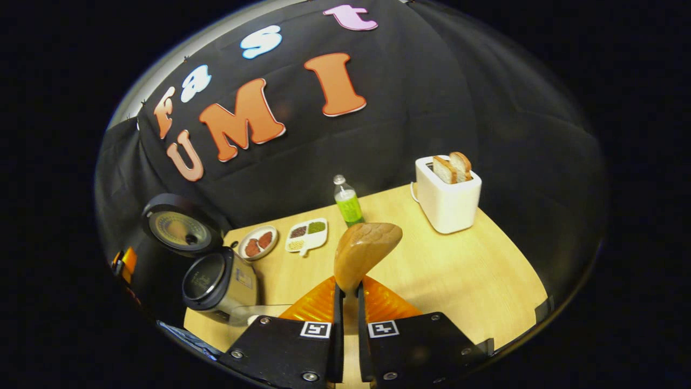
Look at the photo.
Query: Tell me how far into the scene the green bottle located at (349, 203) sits, measured from the camera. Roughly is fine.
Result: 18 inches
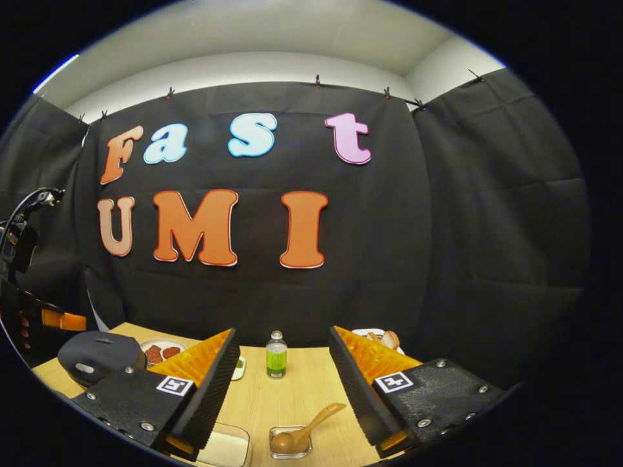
Query: Tell me how far into the scene the spot at pixel (299, 235) sits, measured from the camera. Roughly is fine.
Result: 29 inches
